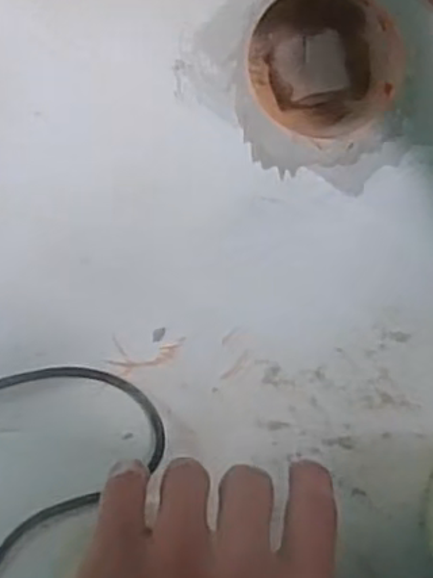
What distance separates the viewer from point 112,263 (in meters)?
0.531

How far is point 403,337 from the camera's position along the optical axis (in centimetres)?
55.1

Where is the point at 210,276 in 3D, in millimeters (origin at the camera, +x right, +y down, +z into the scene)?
(-4, -10, 536)

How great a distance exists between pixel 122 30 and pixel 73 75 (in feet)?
0.141

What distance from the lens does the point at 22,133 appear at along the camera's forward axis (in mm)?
499

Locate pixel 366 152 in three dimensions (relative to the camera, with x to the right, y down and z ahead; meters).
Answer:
(0.102, -0.093, 0.517)

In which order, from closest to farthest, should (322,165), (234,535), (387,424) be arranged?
(234,535), (322,165), (387,424)

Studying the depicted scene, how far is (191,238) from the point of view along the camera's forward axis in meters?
0.529

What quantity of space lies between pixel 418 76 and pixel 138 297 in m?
0.242

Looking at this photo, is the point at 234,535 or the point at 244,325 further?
the point at 244,325

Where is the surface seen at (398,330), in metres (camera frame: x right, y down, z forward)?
(0.128, 0.028, 0.550)

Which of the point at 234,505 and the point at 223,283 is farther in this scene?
the point at 223,283

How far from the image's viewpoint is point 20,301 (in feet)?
1.743

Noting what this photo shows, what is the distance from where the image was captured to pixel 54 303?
1.754 feet

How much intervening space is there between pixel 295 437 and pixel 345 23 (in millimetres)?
304

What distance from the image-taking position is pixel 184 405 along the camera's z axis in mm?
554

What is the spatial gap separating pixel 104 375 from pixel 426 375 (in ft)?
0.743

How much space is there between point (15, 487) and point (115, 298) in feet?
0.507

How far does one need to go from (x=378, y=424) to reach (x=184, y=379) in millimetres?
144

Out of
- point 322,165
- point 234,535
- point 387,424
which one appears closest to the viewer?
point 234,535

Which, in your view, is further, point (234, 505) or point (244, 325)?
point (244, 325)

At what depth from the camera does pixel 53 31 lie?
48.1 cm

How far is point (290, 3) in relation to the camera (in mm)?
549
